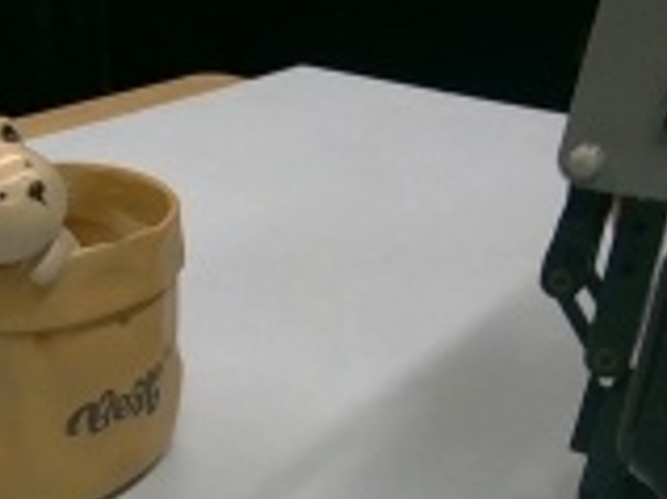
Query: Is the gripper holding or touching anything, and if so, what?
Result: The visible part of the gripper does not appear to be holding or touching any object.
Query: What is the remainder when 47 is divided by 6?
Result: The remainder is 5, since 6 multiplied by 7 is 42.
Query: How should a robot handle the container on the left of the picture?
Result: It should grip the body of the container gently and keep it upright, avoiding pressure on the small animal figure at the rim.
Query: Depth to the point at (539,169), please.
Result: Approximately 55.7 centimeters.
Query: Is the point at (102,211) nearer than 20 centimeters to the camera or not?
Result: Nope.
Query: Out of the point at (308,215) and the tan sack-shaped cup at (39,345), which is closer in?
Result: The tan sack-shaped cup at (39,345).
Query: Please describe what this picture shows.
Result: A tan, sack-shaped container with a small cream-coloured animal figure at its rim stands on a white surface at the left, while part of a dark mechanical gripper is visible at the right against a dark background.
